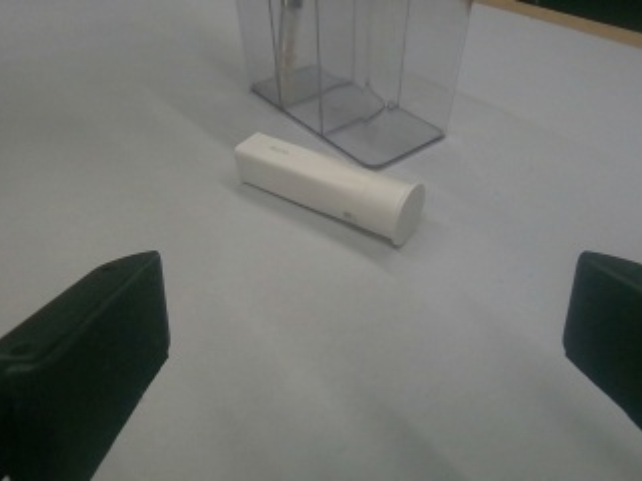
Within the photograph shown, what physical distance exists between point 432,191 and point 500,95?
0.389 ft

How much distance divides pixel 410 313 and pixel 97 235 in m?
0.138

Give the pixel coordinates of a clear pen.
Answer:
(289, 31)

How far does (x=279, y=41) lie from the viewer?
0.764ft

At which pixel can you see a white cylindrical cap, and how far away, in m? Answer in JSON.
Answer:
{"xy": [330, 185], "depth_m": 0.182}

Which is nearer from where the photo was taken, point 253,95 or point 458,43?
point 458,43

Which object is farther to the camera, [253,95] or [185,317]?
[253,95]

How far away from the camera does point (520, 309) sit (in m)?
0.160

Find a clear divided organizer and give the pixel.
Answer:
[366, 61]

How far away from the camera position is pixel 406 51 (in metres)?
0.188

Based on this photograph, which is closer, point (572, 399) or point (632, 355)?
point (632, 355)

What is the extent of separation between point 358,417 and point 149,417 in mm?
64

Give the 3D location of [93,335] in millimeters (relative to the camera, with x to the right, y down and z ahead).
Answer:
(-31, 13, 60)

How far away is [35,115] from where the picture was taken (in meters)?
0.271

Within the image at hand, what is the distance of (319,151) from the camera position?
0.238m

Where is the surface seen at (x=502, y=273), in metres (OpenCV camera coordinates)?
(0.072, 0.013, 0.173)

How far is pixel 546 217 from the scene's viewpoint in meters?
0.196

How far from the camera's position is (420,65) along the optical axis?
198 millimetres

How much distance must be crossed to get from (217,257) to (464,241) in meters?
0.104

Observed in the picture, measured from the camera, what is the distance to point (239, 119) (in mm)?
264
